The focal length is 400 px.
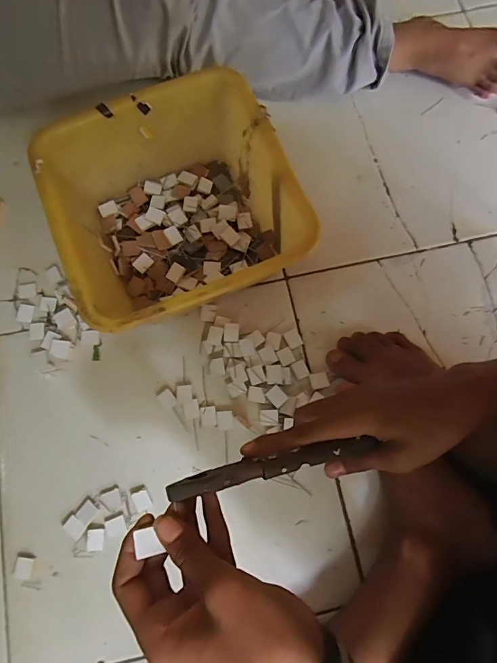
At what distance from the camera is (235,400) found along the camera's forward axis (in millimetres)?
503

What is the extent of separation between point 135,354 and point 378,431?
0.326 m

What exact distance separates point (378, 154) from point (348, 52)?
0.146 meters

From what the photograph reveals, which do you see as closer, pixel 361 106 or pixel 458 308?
pixel 458 308

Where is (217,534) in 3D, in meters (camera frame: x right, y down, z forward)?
(-0.023, 0.145, 0.289)

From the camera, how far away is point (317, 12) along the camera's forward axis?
0.553 m

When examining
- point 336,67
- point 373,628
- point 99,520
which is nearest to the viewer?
point 373,628

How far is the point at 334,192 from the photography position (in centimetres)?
59.1

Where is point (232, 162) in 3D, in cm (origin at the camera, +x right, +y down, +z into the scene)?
(-2.3, -24.0, 57.3)

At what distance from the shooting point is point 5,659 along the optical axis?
0.438 metres

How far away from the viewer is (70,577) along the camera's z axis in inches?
17.90

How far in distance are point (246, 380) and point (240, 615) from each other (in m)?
0.296

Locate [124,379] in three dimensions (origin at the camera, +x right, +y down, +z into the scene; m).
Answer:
(-0.158, 0.062, 0.513)

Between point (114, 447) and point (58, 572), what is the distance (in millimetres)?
145

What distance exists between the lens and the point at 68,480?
484 mm

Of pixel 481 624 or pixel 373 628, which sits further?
pixel 373 628

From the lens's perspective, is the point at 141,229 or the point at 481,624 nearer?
the point at 481,624

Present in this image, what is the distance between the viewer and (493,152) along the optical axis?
0.597m

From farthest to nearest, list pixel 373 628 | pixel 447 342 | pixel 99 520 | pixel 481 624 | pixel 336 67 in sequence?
1. pixel 336 67
2. pixel 447 342
3. pixel 99 520
4. pixel 373 628
5. pixel 481 624

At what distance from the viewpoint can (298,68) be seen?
582 mm

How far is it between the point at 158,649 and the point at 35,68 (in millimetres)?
678

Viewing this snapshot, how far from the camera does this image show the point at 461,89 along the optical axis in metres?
0.608

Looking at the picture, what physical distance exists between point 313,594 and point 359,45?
0.712 m
